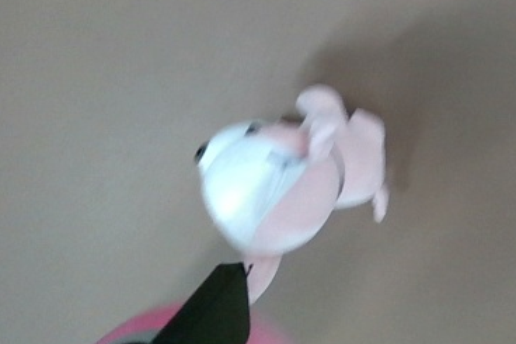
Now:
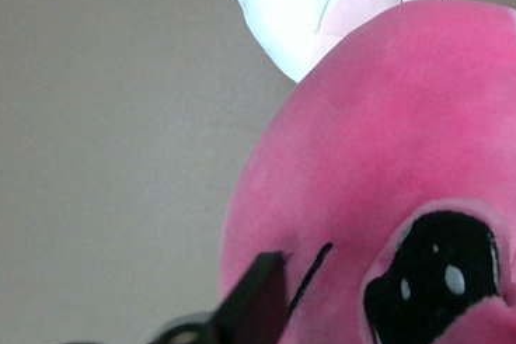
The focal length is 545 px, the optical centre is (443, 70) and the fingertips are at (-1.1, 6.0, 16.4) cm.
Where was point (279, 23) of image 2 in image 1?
[230, 206]
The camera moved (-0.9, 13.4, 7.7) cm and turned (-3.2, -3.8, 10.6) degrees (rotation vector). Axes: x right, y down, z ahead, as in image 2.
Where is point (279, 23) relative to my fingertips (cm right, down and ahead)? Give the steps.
Match in image 1: (230, 206)
Lens distortion: small
With the camera's turn undone = (230, 206) rotated by (3.2, 3.8, -10.6) degrees = (298, 204)
Shift in y = 204 - 23 = 181 px
Pixels from centre = 204 - 70 = 134 px
Depth = (focal length * move down - pixels from centre * move ahead) / shift = (545 * 13.4 - 134 * 7.7) / 181 = (7303 - 1031.8) / 181 = 6271.2 / 181 = 34.6 cm
Right of the camera = (x - centre x) * depth / focal length = (279 - 443) * 34.6 / 545 = -10.4 cm
Down from the camera = (y - centre y) * depth / focal length = (23 - 70) * 34.6 / 545 = -3.0 cm
Offset = (right, down, depth) - fingertips = (-10.4, -3.0, 34.6) - (-1.1, 6.0, 16.4) = (-9.3, -9.0, 18.2) cm
Would the fingertips close on that exact spot? no
